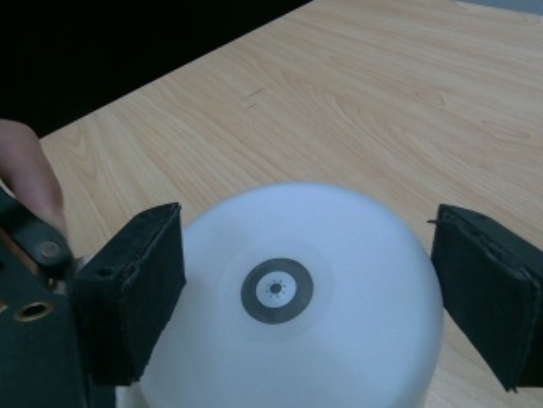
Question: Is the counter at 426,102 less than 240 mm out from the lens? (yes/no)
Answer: No.

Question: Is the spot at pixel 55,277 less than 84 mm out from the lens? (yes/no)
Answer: No.

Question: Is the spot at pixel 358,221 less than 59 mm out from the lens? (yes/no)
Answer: No.

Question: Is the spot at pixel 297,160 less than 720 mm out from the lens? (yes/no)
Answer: Yes.

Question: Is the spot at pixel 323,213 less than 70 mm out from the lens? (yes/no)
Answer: No.

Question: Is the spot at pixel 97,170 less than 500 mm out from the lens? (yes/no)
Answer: Yes.

